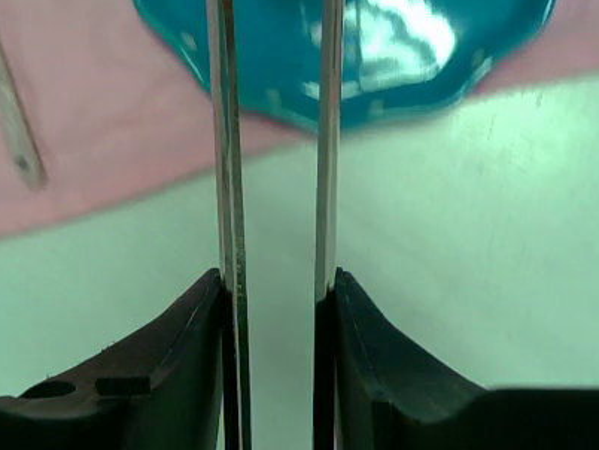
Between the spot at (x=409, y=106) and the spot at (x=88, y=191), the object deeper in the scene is the spot at (x=88, y=191).
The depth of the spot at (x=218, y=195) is 0.28 metres.
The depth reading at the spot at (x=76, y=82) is 0.28 metres.
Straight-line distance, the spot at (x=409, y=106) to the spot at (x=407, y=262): 0.07 metres.
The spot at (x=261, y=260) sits 0.29 metres from the camera.
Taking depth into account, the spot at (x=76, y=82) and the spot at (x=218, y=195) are 0.09 metres apart.
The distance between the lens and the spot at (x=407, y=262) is 0.28 metres.
